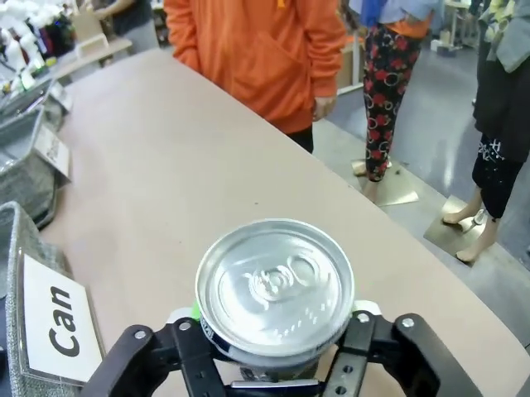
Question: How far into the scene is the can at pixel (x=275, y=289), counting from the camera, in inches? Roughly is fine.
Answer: About 4 inches.

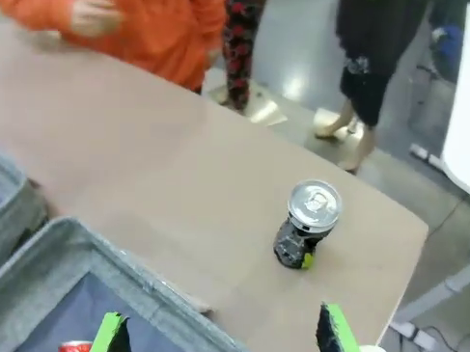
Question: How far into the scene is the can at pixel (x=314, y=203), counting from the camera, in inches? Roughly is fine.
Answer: About 13 inches.

